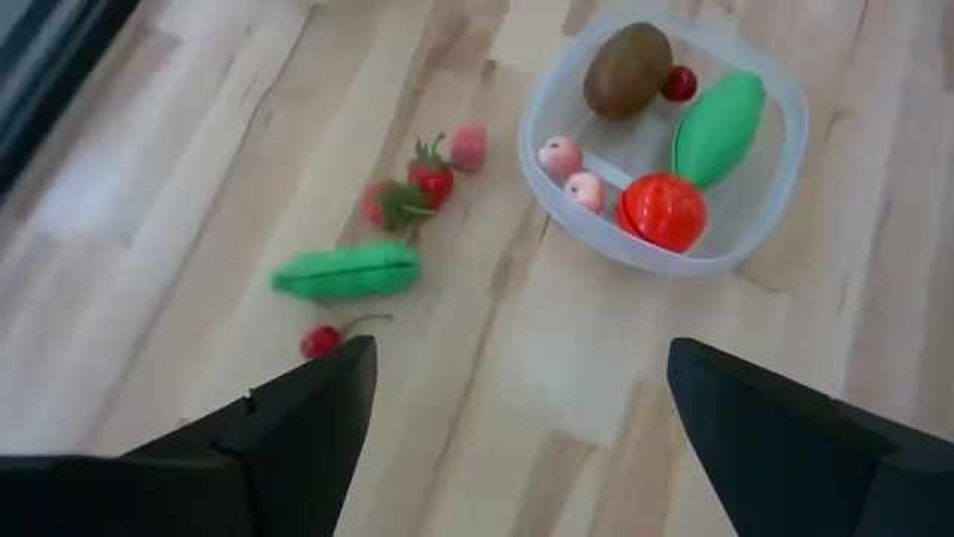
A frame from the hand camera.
(1) Does the green pod at pixel <346, 272> sit sideways between the tupperware at pixel <701, 264> and the image's right edge?
[A] yes [B] no
Solution: B
(2) Pushing the tupperware at pixel <701, 264> over toward the green pod at pixel <346, 272>: left or right, camera view?
[A] right [B] left
Solution: B
(3) Suppose the image is a map with north at the top. Is the strawberry at pixel <434, 179> north of the tupperware at pixel <701, 264>?
[A] yes [B] no
Solution: A
